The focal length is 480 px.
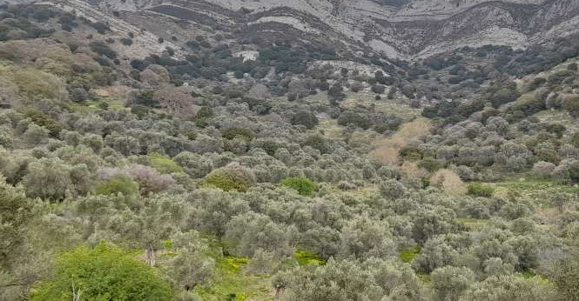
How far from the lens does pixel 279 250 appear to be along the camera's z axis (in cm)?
3959

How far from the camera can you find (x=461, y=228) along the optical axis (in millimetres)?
51073

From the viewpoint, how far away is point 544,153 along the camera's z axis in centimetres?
7284

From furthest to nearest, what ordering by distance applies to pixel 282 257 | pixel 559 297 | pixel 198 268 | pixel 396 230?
pixel 396 230
pixel 282 257
pixel 198 268
pixel 559 297

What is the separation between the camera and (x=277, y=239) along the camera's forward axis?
39734 millimetres

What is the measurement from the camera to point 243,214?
4463 centimetres

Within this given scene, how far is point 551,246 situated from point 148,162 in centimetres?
5010

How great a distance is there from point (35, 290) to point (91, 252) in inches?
131

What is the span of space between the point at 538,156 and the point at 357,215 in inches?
1665

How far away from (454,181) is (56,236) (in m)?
63.5

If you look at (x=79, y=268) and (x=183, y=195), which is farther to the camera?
(x=183, y=195)

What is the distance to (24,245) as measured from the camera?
63.2ft

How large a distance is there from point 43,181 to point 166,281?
25.3m

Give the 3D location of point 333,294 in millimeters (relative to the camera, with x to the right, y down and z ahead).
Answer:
(2173, 6798, 22505)

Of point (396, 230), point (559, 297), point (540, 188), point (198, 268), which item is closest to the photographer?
point (559, 297)

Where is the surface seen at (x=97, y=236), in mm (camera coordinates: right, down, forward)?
(-12202, 5514, 32379)

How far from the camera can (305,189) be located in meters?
62.6

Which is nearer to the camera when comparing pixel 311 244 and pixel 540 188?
pixel 311 244

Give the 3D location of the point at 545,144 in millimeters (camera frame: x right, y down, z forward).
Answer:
(42634, -927, 75172)

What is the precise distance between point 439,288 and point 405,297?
3155 millimetres

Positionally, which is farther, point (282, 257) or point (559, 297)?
point (282, 257)

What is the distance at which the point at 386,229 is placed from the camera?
44.6 m

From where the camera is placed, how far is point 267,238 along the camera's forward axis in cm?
3963
